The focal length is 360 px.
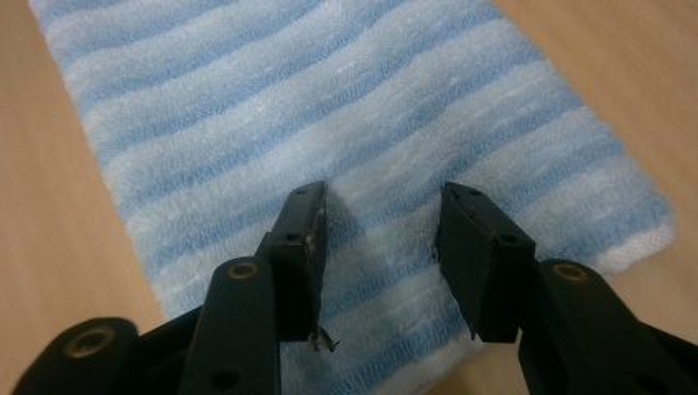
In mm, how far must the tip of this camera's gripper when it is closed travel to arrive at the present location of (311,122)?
40

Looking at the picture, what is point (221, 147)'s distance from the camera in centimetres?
12.3

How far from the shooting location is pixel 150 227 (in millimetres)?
103

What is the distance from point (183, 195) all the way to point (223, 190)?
12 millimetres

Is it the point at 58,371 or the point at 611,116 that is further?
the point at 611,116

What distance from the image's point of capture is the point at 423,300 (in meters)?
0.09

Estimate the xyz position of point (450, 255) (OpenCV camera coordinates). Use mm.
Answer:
(26, 15, 91)

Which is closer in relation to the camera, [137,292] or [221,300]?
[221,300]

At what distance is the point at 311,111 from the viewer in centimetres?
12.6

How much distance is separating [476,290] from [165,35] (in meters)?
0.15

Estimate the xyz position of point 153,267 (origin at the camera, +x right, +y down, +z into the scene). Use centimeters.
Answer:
(-5.4, 1.9, 9.9)

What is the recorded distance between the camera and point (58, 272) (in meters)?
0.12

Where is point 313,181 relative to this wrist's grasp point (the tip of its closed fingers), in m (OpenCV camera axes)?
(-0.020, -0.011, 0.000)

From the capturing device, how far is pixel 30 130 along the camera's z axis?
139 mm

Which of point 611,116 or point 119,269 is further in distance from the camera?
point 611,116

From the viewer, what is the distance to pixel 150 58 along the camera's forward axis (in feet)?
0.47

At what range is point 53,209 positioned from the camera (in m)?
0.13

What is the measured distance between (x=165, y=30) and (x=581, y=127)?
0.16 meters

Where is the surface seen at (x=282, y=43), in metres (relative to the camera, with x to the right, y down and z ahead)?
(-0.026, -0.062, 0.143)

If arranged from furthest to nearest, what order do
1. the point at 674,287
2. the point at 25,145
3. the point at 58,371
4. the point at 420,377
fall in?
1. the point at 25,145
2. the point at 674,287
3. the point at 420,377
4. the point at 58,371

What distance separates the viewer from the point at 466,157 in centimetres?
10.9

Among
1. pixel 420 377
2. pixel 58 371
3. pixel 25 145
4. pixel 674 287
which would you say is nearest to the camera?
pixel 58 371

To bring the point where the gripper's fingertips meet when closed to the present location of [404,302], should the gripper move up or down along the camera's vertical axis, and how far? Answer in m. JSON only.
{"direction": "down", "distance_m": 0.021}

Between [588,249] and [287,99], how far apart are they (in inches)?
4.14

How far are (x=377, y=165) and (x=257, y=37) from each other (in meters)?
0.08

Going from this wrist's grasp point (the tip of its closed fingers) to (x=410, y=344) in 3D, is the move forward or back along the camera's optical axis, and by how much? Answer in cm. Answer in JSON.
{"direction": "back", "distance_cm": 2.2}

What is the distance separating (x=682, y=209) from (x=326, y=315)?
0.13 m
